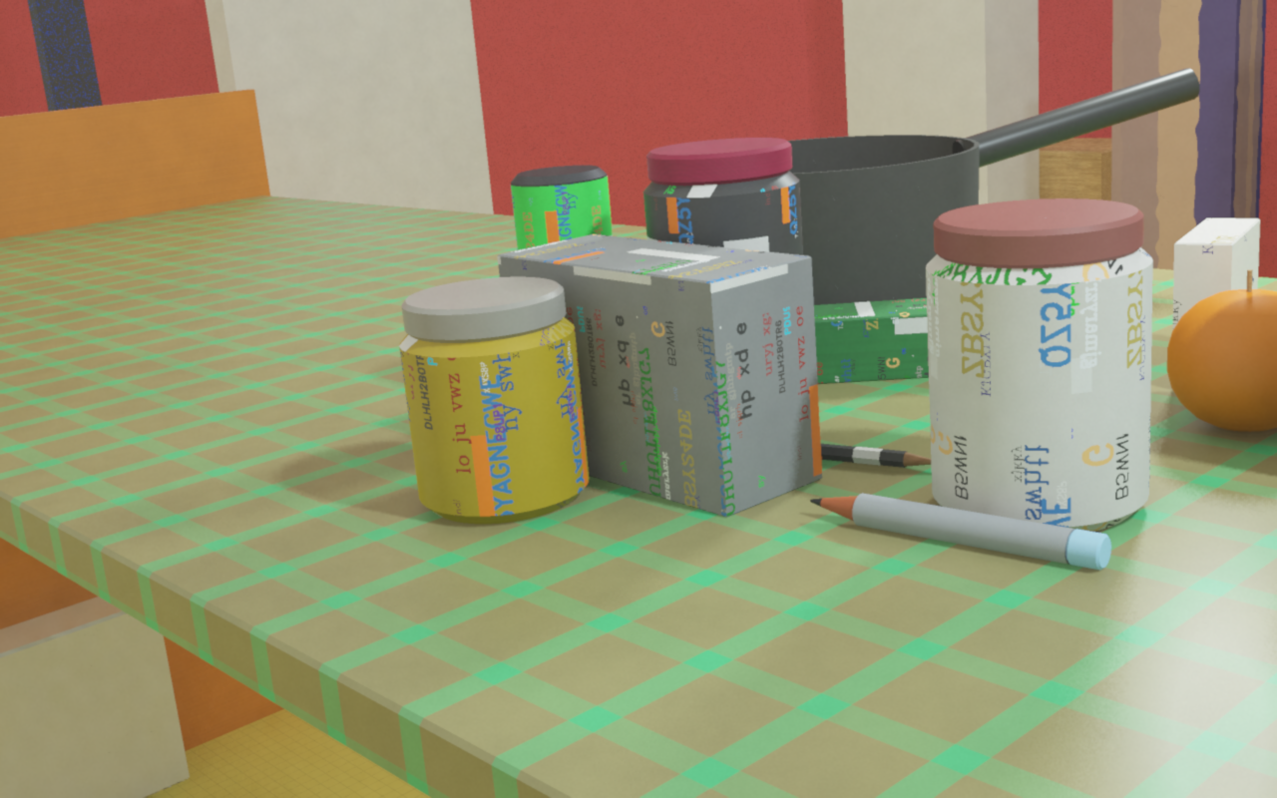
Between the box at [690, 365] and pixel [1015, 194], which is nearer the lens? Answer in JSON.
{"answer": "box at [690, 365]"}
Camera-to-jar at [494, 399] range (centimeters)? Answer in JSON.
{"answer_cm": 61.5}
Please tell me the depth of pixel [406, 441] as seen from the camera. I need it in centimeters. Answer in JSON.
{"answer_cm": 77.3}
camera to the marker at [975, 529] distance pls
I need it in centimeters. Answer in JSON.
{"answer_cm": 55.7}
